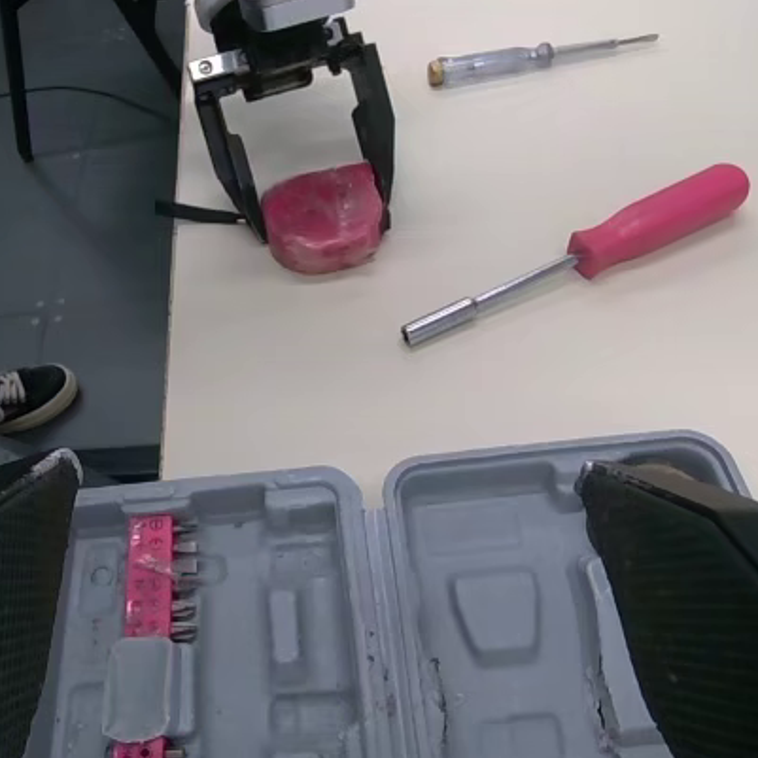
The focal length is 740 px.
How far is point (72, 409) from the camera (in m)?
1.218
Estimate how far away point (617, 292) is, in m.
0.321
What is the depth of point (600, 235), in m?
0.316
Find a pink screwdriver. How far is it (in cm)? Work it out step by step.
Pixel: (656, 222)
Edges: (404, 340), (747, 178)
Size in pixels = sqrt((747 - 404)^2 + (340 - 178)^2) = 379 px
Actual size: about 16.6 cm
Depth = focal length * actual size / size in pixels = 740 * 16.6 / 379 = 32.4 cm
